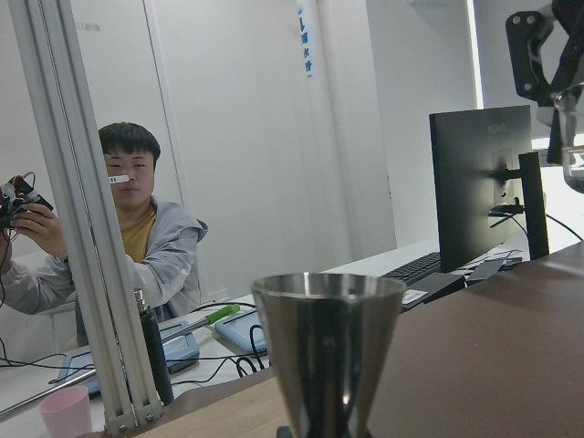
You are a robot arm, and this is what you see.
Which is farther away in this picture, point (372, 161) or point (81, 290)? point (372, 161)
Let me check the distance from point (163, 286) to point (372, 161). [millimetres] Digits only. 1500
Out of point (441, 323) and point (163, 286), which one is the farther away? point (163, 286)
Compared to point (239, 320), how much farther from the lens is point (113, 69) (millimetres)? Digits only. 1188
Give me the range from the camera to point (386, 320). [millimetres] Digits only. 117
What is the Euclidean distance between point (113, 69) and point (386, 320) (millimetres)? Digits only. 2512
